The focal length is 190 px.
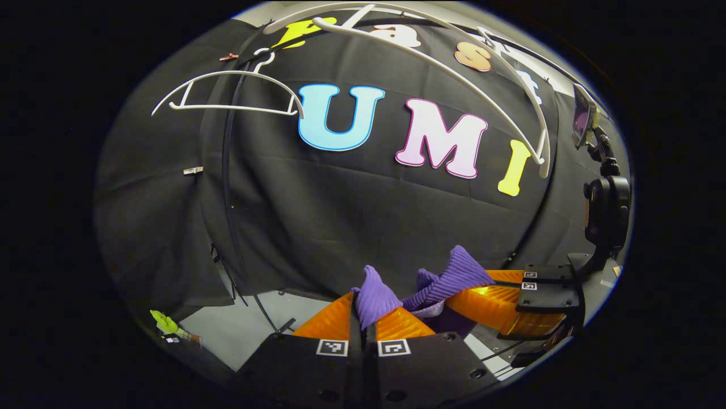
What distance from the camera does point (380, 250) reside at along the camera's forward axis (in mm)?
710

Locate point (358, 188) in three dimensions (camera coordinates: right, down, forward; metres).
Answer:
(-0.014, -0.074, 0.617)

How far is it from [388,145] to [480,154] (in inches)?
13.39

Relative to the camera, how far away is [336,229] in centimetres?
68.6

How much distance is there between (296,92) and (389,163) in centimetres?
46.4

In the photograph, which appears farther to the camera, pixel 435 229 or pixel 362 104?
pixel 435 229

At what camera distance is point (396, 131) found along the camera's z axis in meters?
0.542

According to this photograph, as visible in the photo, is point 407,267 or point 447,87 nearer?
point 447,87

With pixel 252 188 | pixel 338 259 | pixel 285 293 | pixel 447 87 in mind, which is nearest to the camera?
pixel 447 87

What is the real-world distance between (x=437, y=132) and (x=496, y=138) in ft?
0.827

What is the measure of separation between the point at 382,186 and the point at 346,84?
441 millimetres

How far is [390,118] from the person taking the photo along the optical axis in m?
0.529

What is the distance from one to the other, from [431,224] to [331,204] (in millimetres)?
384

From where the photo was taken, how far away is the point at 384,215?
0.649 m

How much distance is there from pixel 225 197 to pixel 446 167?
667 millimetres

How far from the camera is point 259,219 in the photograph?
2.292ft

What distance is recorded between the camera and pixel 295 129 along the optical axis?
1.818 feet

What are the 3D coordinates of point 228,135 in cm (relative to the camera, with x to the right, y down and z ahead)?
(-29.9, -18.1, 29.1)

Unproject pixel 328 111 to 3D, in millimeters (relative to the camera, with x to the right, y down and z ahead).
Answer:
(-115, -374, 534)

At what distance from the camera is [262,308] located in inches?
21.33

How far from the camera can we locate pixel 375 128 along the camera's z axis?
54.3 centimetres

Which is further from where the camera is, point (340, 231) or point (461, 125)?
point (340, 231)

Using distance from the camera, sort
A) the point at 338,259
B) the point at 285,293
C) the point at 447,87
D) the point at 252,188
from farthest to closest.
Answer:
the point at 285,293
the point at 338,259
the point at 252,188
the point at 447,87
